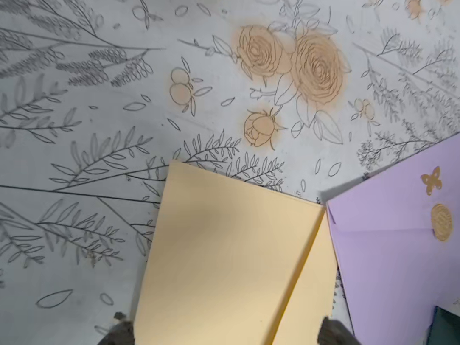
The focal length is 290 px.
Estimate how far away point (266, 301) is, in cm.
14.5
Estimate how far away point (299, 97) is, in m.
0.16
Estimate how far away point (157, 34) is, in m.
0.13
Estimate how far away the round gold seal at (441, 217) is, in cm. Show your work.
Actual size ~ 2.6 cm
Opposite edges: (440, 204), (443, 241)
Size in the image = sqrt((443 - 440)**2 + (241 - 204)**2) = 37 px
Distance from the camera = focal length * actual size / size in the image = 290 * 2.6 / 37 = 20.4 cm
